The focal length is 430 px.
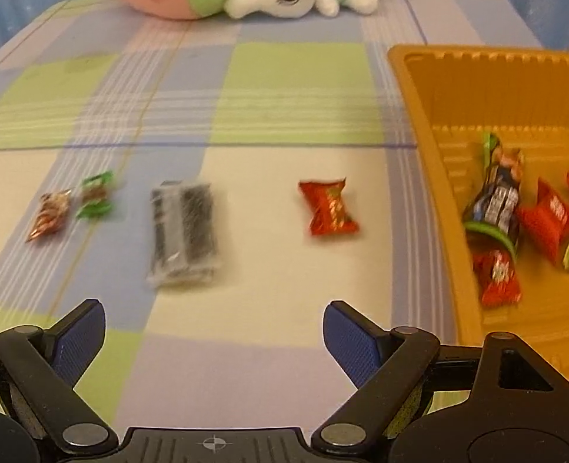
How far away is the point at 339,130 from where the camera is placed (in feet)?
1.204

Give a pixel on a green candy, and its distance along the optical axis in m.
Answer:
[96,194], 0.322 m

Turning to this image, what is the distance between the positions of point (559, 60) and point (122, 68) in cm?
46.4

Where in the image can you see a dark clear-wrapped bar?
(184, 232)

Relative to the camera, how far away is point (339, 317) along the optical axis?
4.92 inches

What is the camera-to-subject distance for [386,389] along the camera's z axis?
0.075 m

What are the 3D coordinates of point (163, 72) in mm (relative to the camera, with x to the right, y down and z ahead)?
(-130, -175, 452)

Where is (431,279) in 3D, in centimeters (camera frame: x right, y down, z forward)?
(9.5, 3.1, 27.1)

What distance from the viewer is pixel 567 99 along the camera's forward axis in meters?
0.327

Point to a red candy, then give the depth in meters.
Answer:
[328, 207], 0.295 meters

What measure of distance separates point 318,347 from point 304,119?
20.8cm

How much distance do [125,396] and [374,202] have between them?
0.210m

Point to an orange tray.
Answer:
(421, 101)

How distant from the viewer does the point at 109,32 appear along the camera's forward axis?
54.3cm

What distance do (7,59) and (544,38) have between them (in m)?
0.989

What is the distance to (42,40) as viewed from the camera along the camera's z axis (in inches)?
22.13

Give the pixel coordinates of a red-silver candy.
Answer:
(49,214)

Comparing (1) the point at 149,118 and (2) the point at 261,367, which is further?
(1) the point at 149,118

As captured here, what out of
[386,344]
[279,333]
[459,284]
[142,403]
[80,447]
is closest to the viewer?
[80,447]

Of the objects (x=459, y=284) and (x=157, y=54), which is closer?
(x=459, y=284)

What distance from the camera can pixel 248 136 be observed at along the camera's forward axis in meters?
0.369

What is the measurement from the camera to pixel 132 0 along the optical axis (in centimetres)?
52.8
